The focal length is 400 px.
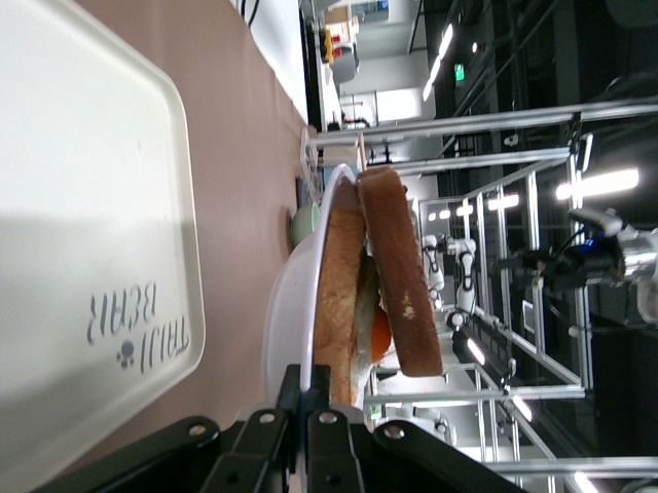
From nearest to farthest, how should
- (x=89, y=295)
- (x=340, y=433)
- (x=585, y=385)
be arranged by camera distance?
(x=340, y=433) < (x=89, y=295) < (x=585, y=385)

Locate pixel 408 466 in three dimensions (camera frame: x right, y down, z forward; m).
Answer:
(0.019, 0.054, 0.098)

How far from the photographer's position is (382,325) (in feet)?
0.626

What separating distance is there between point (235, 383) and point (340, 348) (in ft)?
1.219

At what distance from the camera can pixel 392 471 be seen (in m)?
0.106

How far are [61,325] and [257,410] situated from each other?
0.546ft

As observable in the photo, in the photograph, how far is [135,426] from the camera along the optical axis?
28.8 cm

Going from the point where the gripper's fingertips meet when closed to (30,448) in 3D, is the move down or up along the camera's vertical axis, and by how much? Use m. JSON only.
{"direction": "down", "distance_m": 0.038}

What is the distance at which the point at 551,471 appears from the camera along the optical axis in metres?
1.280

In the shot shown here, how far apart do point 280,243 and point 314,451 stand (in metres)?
0.697

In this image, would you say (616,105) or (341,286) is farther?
(616,105)

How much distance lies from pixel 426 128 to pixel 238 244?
92.6cm

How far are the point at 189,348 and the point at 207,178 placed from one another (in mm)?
195

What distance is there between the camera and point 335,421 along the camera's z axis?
0.382ft

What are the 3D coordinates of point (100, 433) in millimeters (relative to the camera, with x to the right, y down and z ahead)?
(-147, 116, 250)

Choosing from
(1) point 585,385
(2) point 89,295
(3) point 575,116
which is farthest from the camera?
(1) point 585,385

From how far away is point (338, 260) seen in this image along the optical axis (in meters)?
0.176

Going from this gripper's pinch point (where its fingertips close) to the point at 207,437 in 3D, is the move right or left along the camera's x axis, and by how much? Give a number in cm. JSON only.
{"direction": "left", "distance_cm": 2.4}

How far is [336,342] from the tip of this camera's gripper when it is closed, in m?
0.027

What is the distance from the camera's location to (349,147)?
114.7 cm

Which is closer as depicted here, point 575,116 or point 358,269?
point 358,269

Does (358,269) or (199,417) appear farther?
(358,269)

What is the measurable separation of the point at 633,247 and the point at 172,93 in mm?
730

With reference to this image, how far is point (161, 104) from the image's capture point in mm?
355

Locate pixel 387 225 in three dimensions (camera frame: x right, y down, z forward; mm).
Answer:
(24, -11, 175)

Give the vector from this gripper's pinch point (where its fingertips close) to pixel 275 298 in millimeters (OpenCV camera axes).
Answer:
(-16, -41, 17)

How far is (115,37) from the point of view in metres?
0.283
